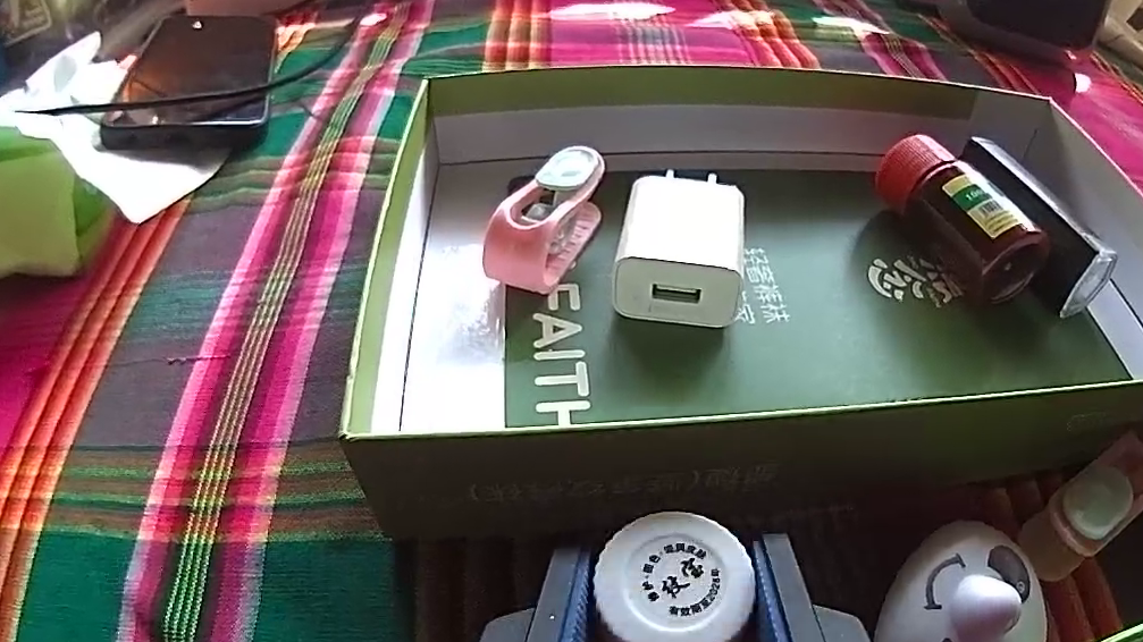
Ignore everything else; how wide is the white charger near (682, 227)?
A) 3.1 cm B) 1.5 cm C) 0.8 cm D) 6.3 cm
A)

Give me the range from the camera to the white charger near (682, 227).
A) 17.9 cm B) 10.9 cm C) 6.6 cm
A)

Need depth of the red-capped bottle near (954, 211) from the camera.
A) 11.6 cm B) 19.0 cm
B)

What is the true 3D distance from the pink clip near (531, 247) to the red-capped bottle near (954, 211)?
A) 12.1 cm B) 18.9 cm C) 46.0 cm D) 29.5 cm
A)

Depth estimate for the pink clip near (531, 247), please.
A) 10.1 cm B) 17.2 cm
B)

